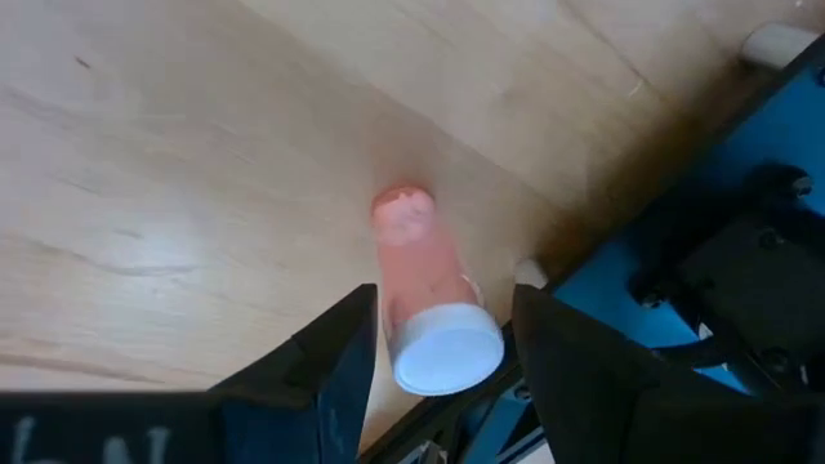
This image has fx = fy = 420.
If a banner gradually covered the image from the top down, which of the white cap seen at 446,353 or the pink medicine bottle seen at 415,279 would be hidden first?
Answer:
The pink medicine bottle
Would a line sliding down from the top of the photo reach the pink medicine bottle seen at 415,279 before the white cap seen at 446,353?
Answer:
Yes
